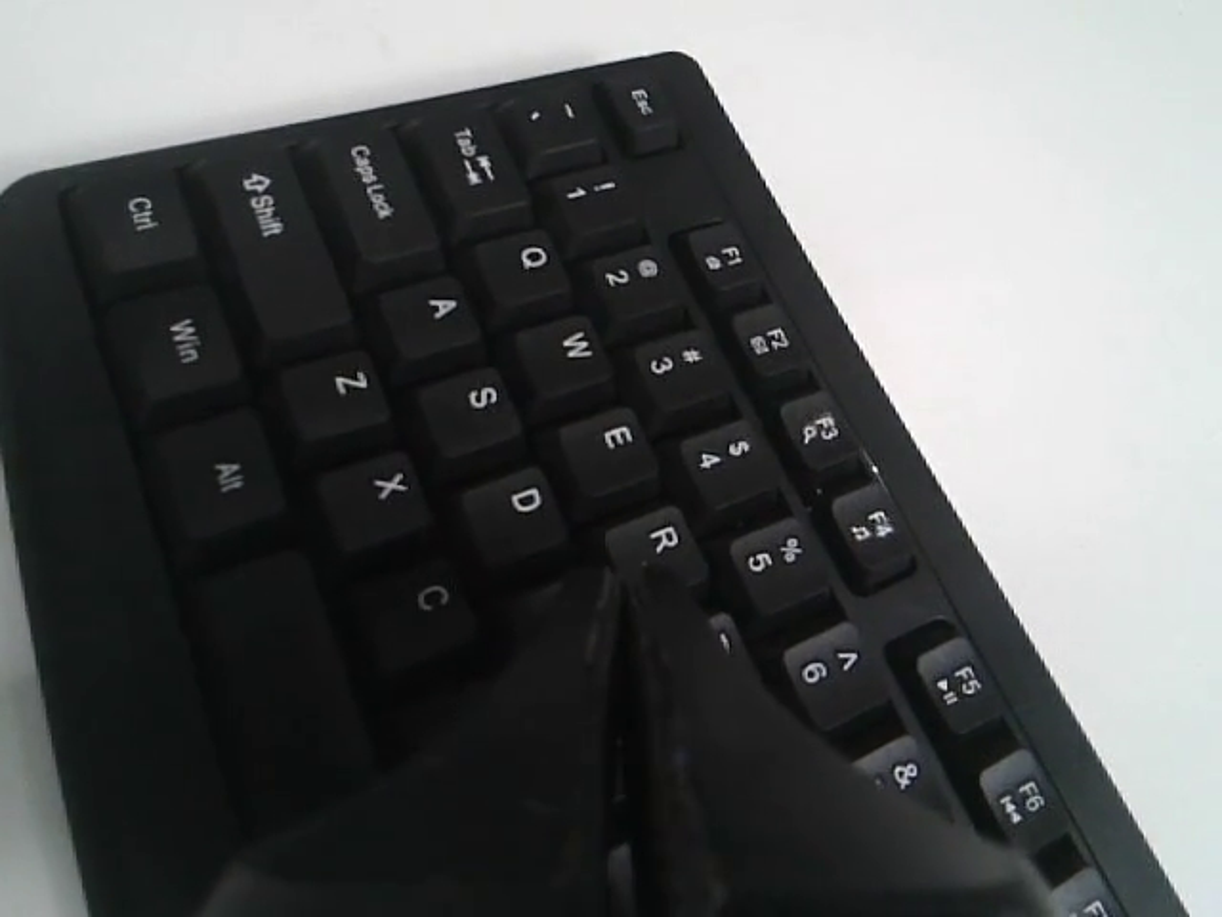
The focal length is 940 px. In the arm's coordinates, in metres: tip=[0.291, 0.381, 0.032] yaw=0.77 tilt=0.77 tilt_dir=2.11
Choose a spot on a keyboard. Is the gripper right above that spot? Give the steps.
Keyboard: pixel (354, 373)
Spot straight below the gripper: (583, 701)
Offset right in the image ≈ -0.038 m
Offset up in the image ≈ 0.051 m
Image right, in the arm's axes = (cos(yaw), sin(yaw)) = (cos(0.77), sin(0.77)) = (0.718, 0.696)
Image up, in the arm's axes = (-sin(yaw), cos(yaw)) = (-0.696, 0.718)
Move = offset right × image right + offset up × image up = -0.038 × (0.718, 0.696) + 0.051 × (-0.696, 0.718) = (-0.063, 0.010) m
Goal = tip + move = (0.291, 0.381) + (-0.063, 0.010) = (0.228, 0.391) m
Length of the move = √((-0.063)² + 0.010²) = 0.064 m
Lined up (within 0.02 m)? 0.064 ≥ 0.02, so no
